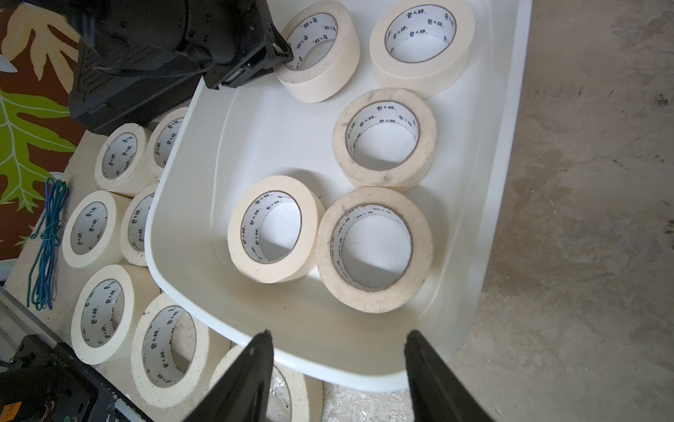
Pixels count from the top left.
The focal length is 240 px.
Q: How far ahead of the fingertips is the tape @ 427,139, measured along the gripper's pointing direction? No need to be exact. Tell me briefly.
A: 19 cm in the pointing direction.
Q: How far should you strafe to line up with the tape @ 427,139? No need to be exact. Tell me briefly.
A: 9 cm to the right, approximately.
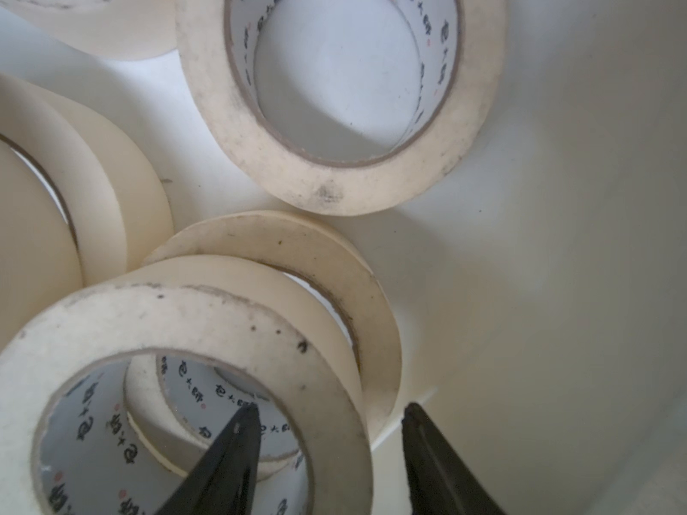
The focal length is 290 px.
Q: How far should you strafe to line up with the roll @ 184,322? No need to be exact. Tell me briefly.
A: 4 cm to the left, approximately.
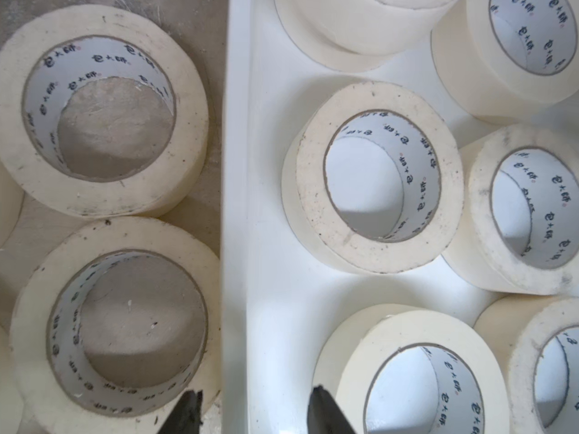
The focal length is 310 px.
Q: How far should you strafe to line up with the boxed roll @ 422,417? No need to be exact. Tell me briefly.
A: 12 cm to the right, approximately.
